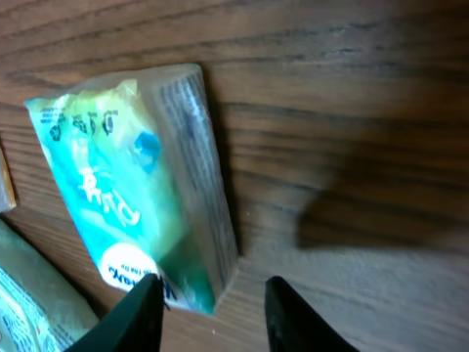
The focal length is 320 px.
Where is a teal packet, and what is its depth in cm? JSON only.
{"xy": [123, 127], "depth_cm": 7.7}
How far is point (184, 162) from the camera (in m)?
0.085
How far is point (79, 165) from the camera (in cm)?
9.2
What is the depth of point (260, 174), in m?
0.098
